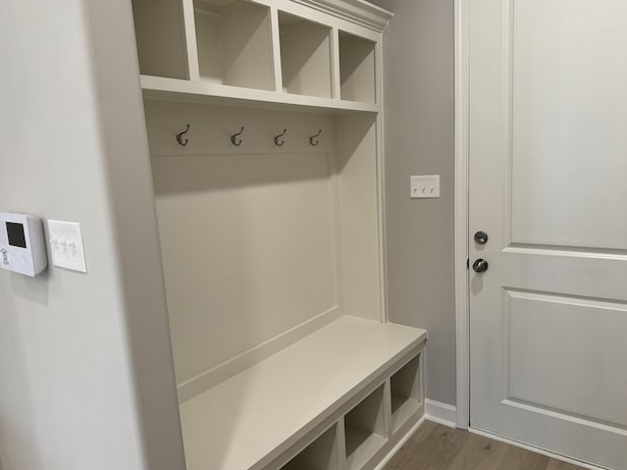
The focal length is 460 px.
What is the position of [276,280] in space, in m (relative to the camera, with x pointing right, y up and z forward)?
(-0.18, -0.22, 2.19)

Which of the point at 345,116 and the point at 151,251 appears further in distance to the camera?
the point at 345,116

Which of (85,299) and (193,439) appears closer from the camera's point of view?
(85,299)

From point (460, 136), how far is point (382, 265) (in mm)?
782

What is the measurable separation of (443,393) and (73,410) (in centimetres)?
181

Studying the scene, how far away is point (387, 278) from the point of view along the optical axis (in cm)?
250

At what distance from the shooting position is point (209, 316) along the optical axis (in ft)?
6.25

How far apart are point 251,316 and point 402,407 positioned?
984mm

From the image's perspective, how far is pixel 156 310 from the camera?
107cm

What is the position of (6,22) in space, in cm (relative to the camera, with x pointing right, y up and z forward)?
(-75, 52, 112)

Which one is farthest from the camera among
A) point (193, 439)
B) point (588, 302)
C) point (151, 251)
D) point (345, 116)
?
point (345, 116)

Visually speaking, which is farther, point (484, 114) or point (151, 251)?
point (484, 114)

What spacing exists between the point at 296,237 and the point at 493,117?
1060 mm

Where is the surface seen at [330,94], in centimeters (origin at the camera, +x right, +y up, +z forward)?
(8, 62, 203)

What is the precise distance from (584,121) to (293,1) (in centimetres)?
124

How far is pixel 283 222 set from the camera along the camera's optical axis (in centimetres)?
221

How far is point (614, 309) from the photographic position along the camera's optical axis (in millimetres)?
1865

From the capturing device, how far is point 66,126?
1.01 meters

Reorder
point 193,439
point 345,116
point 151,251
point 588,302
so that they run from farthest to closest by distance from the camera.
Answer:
point 345,116, point 588,302, point 193,439, point 151,251

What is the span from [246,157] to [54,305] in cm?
104

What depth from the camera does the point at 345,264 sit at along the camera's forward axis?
2595mm

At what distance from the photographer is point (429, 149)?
7.31ft

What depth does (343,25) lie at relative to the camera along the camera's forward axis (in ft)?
6.67
